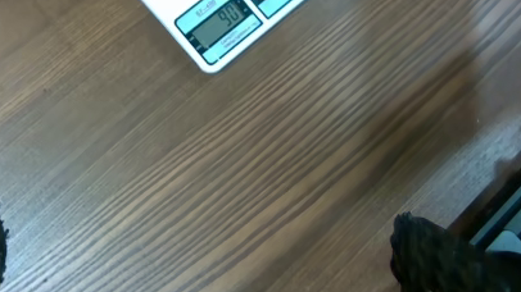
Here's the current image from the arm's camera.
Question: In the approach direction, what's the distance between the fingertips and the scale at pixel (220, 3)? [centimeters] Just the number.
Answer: 31.9

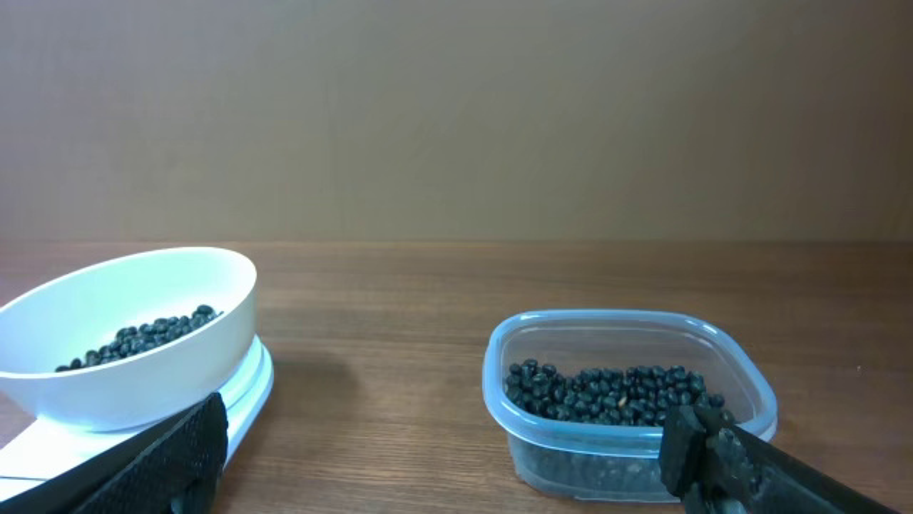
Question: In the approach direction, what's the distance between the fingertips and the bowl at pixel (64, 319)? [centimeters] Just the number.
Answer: 22.1

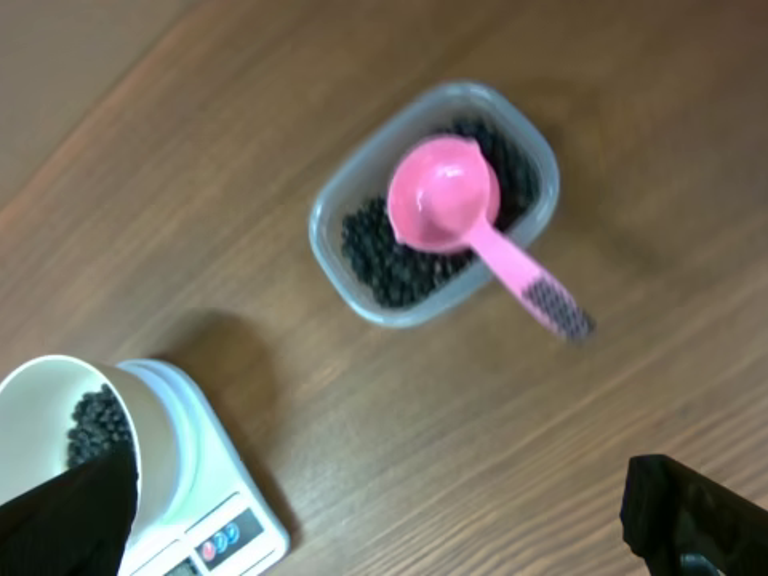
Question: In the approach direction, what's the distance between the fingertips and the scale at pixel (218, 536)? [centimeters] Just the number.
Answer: 22.2

